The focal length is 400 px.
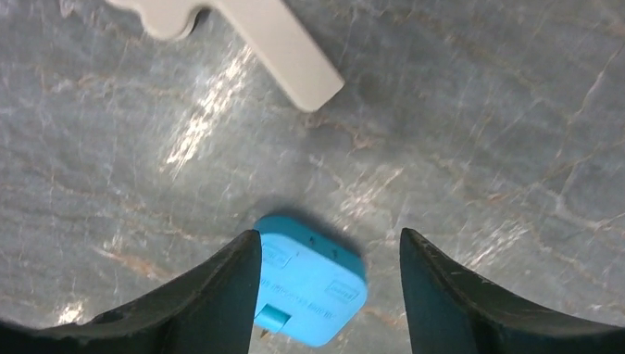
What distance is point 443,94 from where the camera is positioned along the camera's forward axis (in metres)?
0.163

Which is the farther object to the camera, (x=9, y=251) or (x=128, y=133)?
(x=9, y=251)

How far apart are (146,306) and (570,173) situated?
0.587ft

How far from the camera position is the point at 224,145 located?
0.178m

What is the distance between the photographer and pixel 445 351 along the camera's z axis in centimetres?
8.6

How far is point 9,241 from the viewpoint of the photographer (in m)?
0.208

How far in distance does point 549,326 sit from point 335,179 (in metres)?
0.126

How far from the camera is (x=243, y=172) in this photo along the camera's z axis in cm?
18.4

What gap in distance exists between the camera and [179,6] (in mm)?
140

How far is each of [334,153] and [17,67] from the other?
0.134 m

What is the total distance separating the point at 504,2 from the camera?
5.79 inches

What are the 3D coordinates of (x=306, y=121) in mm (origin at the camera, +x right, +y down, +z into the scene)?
(-3, -23, 172)

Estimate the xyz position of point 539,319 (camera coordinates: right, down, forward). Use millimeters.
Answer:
(40, 25, 68)

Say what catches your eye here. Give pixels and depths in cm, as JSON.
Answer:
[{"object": "blue plug", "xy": [310, 284], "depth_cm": 18.9}, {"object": "mat", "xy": [537, 104], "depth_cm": 16.2}]

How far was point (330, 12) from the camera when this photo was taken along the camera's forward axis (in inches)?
6.01

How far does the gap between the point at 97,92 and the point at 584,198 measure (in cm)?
22.2

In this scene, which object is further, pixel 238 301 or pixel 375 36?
pixel 375 36

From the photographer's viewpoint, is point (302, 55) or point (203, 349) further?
point (302, 55)
